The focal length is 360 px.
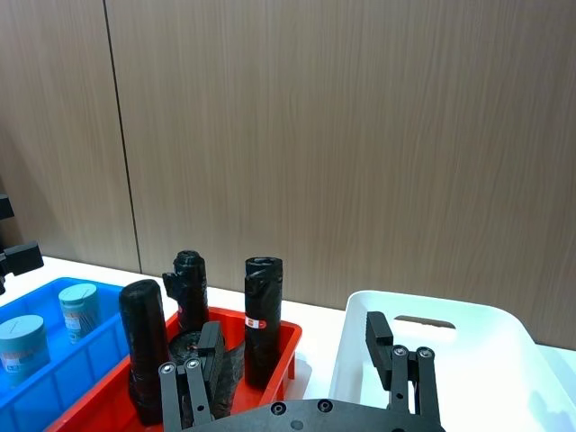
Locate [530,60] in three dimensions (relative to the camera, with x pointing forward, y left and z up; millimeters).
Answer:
(439, -306, 195)

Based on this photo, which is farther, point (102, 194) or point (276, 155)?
point (102, 194)

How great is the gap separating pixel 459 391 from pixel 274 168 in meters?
0.41

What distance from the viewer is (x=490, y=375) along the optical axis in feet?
1.39

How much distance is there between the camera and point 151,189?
0.68 m

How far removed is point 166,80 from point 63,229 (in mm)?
431

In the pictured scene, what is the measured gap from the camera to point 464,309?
431 millimetres

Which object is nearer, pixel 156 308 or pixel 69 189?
pixel 156 308

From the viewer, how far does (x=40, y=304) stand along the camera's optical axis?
1.772ft

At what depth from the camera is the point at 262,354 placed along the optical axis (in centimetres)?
43.1

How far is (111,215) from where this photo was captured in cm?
72.9

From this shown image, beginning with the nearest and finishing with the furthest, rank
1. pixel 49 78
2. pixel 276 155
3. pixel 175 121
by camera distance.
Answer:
pixel 276 155 → pixel 175 121 → pixel 49 78

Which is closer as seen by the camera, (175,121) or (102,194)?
(175,121)

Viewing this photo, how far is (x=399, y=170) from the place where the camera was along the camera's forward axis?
52.9cm

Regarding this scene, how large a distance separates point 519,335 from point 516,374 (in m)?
0.04

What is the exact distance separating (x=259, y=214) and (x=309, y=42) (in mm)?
285

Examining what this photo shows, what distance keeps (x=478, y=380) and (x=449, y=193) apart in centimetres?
25.0

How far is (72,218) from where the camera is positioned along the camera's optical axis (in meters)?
0.76

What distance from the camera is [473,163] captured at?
1.621 ft

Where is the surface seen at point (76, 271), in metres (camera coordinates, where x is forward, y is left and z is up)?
(0.761, 0.455, -0.119)

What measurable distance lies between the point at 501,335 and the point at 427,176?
229 millimetres

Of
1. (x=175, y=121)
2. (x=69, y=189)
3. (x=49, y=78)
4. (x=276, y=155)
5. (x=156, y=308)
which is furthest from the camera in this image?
(x=69, y=189)

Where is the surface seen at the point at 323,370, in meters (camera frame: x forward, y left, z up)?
(0.486, -0.051, -0.212)
